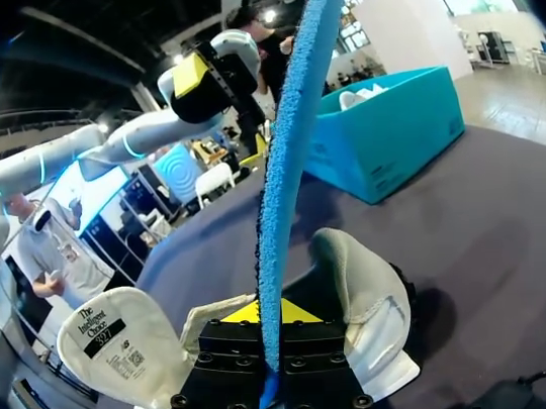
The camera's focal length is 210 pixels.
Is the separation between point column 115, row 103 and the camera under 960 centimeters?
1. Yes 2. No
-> 1.
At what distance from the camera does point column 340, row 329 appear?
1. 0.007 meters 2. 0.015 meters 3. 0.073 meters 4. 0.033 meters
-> 3.
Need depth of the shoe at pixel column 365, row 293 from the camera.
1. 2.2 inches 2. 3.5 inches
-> 2.
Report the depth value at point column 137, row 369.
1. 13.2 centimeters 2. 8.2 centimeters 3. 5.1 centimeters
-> 2.
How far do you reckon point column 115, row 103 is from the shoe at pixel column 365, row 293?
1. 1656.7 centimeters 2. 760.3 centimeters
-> 2.
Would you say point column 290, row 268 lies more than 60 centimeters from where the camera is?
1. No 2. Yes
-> 1.
